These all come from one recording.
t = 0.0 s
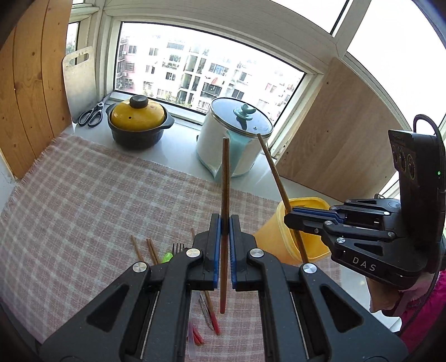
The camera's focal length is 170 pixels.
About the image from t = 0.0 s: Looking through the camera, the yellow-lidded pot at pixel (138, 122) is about 35.4 cm away.
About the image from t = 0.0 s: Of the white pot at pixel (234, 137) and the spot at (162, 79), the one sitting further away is the spot at (162, 79).
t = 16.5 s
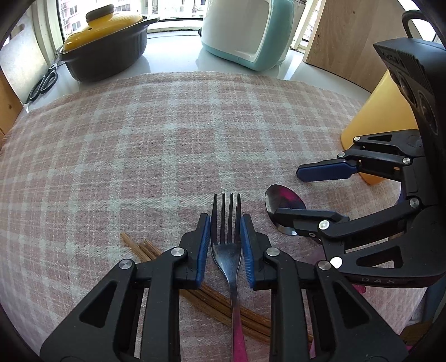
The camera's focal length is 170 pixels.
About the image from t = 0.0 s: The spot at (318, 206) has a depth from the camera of 31.3 cm.
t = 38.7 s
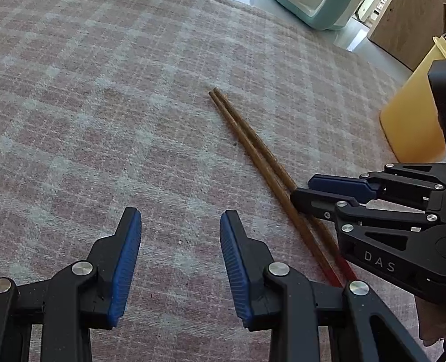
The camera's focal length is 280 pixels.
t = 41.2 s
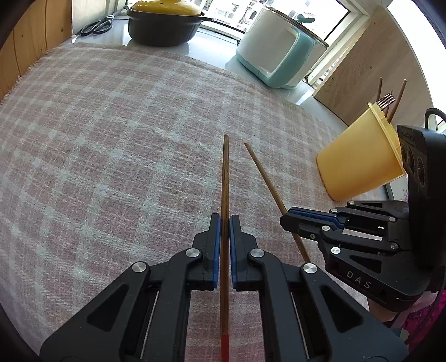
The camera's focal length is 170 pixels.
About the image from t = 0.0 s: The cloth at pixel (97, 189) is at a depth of 30.2 cm.
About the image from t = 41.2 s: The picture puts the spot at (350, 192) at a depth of 20.7 cm.
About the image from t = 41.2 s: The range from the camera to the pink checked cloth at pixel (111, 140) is 14.6 cm.
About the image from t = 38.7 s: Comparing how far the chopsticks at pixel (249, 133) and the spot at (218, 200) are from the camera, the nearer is the spot at (218, 200).
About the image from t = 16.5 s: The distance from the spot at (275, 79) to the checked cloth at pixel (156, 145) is 21.1 cm.
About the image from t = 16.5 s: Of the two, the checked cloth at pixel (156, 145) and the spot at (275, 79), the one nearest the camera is the checked cloth at pixel (156, 145).
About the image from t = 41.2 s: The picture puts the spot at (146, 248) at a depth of 12.2 cm.
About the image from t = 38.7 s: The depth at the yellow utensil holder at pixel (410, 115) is 26.6 cm.
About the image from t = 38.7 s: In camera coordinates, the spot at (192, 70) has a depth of 23.7 cm.
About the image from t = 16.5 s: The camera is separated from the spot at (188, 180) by 14.2 cm.
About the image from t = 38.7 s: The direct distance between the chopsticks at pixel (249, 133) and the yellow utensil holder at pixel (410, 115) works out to 21.0 cm.
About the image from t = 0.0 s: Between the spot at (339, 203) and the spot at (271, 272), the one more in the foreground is the spot at (271, 272).
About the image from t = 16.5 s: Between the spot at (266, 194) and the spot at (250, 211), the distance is 2.1 cm.
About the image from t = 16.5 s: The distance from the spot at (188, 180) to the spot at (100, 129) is 12.0 cm.
